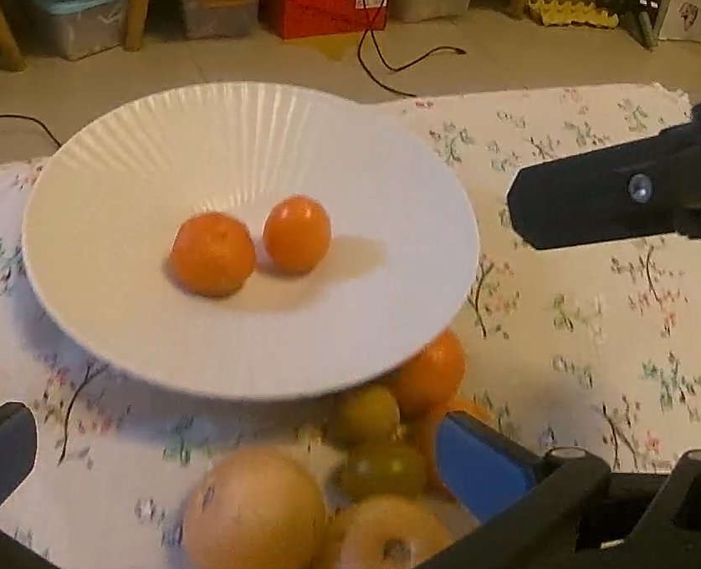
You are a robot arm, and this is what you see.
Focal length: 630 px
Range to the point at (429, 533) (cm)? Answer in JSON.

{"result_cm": 20.1}

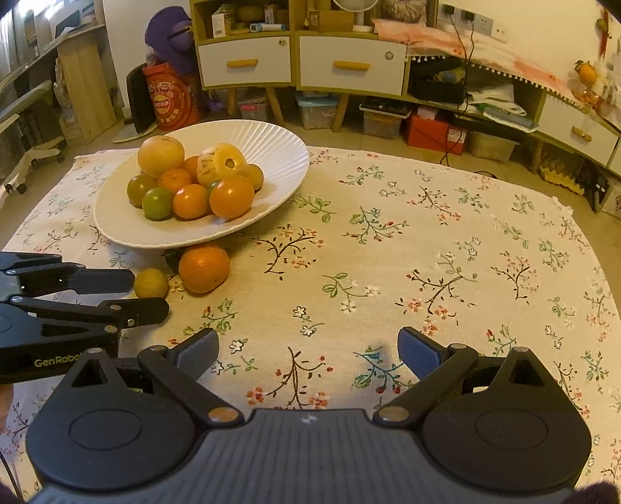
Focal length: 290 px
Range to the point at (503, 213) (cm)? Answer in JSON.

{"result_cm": 25.6}

